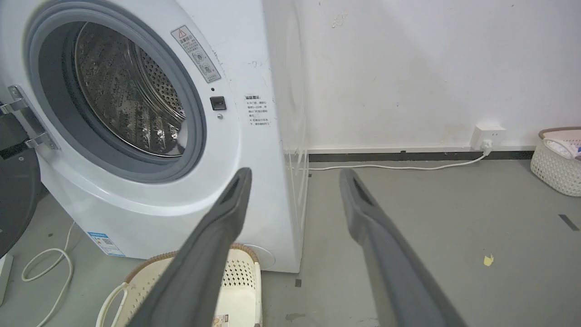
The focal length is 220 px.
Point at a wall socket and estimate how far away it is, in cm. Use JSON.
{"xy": [487, 132], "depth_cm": 80.1}
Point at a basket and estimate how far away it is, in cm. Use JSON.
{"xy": [238, 305], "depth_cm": 53.5}
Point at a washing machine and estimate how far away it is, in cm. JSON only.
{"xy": [152, 94], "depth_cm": 64.7}
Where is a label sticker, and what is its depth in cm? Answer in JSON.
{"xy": [182, 34], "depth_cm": 30.2}
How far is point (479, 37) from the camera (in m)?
0.67
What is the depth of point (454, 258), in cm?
58.3
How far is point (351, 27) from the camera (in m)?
0.71
